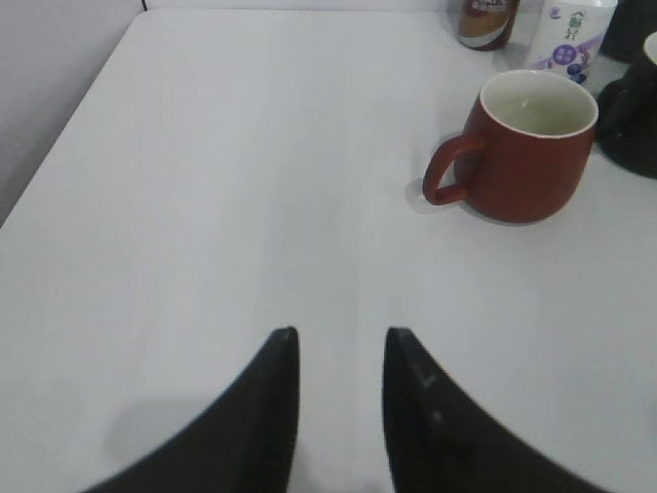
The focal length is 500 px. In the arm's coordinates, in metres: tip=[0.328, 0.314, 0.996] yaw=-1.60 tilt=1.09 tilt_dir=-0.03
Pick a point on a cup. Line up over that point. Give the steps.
Cup: pixel (524, 144)
Spot straight below the gripper: below the image
Error right in the image ≈ 0.121 m
Error up in the image ≈ 0.205 m
Image right, in the arm's axes = (cos(yaw), sin(yaw)) = (cos(-1.60), sin(-1.60)) = (-0.029, -1.000)
Image up, in the arm's axes = (-sin(yaw), cos(yaw)) = (1.000, -0.029)
Move = error right × image right + error up × image up = 0.121 × (-0.029, -1.000) + 0.205 × (1.000, -0.029) = (0.201, -0.127) m
Goal = tip + move = (0.328, 0.314) + (0.201, -0.127) = (0.529, 0.187) m
Length of the move = √(0.201² + (-0.127)²) = 0.238 m
Lined up before the move (within 0.02 m)? 0.238 ≥ 0.02, so no
